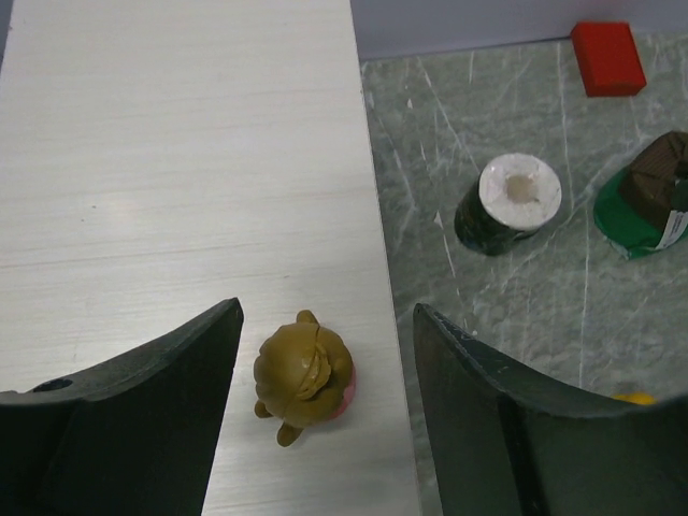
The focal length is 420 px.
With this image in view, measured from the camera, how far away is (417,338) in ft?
0.452

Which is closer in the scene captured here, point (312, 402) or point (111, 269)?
point (312, 402)

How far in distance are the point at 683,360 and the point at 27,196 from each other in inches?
27.69

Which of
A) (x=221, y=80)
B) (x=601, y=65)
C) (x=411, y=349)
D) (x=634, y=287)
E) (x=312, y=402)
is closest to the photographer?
(x=312, y=402)

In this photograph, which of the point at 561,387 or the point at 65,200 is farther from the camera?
the point at 65,200

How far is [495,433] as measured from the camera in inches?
2.68

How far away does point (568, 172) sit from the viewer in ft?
2.042

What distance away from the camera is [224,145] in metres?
0.221

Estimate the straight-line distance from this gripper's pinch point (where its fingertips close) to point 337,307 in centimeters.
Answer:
4.7

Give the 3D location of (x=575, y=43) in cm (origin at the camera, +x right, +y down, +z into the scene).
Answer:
(38.6, -36.0, 69.0)

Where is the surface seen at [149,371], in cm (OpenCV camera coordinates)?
(-3.9, 2.2, 8.5)

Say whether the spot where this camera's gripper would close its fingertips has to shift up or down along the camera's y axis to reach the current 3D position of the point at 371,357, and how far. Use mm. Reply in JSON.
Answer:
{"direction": "down", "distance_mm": 26}

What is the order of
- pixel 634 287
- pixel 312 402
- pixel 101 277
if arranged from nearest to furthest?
pixel 312 402 < pixel 101 277 < pixel 634 287

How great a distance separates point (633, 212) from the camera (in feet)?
1.716

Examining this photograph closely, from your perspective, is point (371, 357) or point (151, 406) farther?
point (371, 357)

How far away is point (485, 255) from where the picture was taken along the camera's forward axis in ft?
1.892

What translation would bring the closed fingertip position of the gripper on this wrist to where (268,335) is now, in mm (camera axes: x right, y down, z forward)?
(-28, 16, 41)

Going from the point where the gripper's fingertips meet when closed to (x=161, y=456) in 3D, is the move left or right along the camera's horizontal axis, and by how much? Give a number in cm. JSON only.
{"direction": "left", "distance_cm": 3.2}

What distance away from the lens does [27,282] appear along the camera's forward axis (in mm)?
194

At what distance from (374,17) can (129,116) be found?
20.04 inches

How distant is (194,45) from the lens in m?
0.241

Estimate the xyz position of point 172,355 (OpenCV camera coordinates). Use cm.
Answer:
(-3.8, 2.1, 9.4)

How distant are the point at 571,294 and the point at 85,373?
1.968 ft

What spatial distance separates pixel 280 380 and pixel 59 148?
0.587 feet

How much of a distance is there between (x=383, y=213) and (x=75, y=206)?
43.1 centimetres

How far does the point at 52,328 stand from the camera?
18.8 cm

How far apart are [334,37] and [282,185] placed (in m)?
0.102
